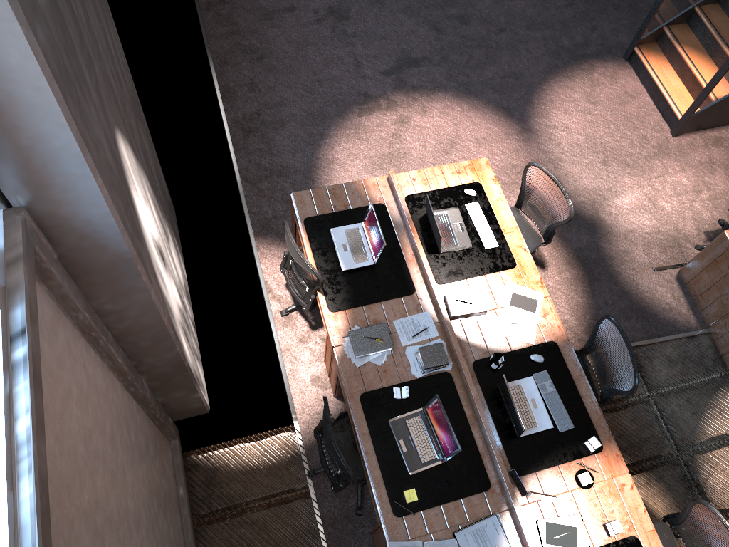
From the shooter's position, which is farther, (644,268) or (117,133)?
(644,268)

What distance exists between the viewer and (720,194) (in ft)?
21.2

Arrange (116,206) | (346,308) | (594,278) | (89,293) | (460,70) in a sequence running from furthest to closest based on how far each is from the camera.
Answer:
(460,70), (594,278), (346,308), (89,293), (116,206)

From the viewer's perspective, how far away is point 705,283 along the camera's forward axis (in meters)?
5.66

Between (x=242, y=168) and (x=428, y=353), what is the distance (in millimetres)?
2780

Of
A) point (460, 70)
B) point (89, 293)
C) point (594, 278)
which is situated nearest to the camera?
point (89, 293)

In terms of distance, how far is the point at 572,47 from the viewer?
23.9 feet

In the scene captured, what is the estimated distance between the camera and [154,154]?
188 inches

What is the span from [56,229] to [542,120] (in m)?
5.50

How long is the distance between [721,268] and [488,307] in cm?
224

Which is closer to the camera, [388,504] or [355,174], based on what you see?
[388,504]

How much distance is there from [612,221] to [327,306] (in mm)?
3179

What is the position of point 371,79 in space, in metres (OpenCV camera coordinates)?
(0.08, -2.08, 6.77)

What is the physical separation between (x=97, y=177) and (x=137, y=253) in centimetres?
59

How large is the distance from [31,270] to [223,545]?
314 cm

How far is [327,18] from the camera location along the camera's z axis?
713cm

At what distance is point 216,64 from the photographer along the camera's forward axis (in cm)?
666

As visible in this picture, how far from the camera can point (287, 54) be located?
22.4ft

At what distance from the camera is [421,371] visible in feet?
14.8

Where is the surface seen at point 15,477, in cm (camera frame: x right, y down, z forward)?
(-97, 57, 176)

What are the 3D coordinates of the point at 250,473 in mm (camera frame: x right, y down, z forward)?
(-869, 1518, 4800)

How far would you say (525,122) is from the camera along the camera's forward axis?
667cm

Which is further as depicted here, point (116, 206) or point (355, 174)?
point (355, 174)
